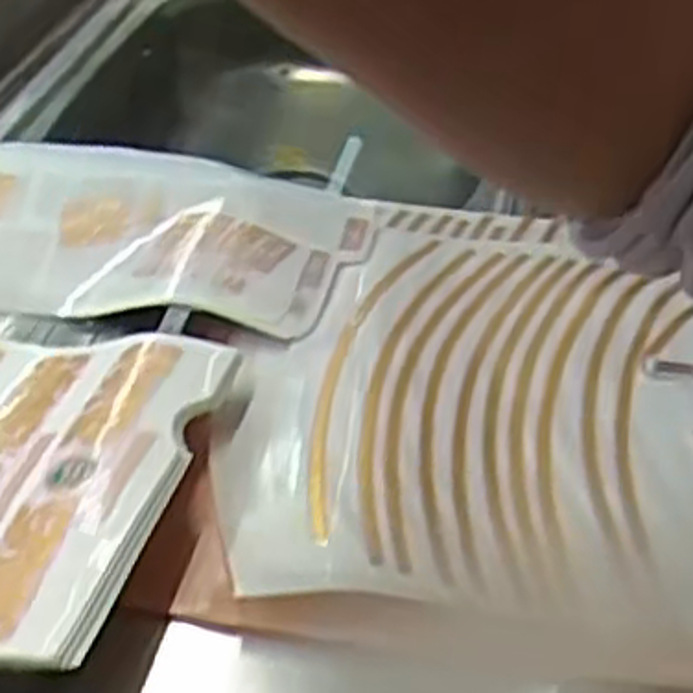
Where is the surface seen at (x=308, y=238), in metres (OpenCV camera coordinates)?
(-0.020, -0.056, 0.608)

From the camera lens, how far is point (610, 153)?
32.6 cm

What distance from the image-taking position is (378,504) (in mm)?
461

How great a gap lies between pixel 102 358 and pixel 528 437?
0.190 m

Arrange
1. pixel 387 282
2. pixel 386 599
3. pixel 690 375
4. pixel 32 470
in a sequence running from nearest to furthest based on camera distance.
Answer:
pixel 386 599, pixel 32 470, pixel 690 375, pixel 387 282

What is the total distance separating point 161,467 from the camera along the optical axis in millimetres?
446

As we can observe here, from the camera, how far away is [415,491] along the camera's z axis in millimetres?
473

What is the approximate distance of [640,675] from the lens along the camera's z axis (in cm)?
41.8

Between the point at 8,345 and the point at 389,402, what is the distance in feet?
0.610

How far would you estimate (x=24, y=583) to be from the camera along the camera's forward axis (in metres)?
0.399

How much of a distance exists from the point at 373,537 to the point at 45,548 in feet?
0.403

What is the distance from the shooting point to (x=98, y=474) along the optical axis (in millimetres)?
445

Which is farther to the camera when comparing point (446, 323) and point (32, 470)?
point (446, 323)

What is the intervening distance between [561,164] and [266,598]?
19.0 cm

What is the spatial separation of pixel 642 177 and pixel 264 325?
0.832 ft

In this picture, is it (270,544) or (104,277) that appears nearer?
(270,544)

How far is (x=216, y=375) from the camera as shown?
492mm

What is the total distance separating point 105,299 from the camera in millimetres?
575

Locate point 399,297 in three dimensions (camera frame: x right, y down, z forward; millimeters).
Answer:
(24, -24, 571)

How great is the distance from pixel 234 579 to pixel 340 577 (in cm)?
4.1

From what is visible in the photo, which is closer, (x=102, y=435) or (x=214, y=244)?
(x=102, y=435)

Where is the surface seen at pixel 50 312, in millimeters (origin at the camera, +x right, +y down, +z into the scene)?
(-151, -17, 582)

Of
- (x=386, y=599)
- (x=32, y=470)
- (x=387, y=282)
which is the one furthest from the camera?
(x=387, y=282)
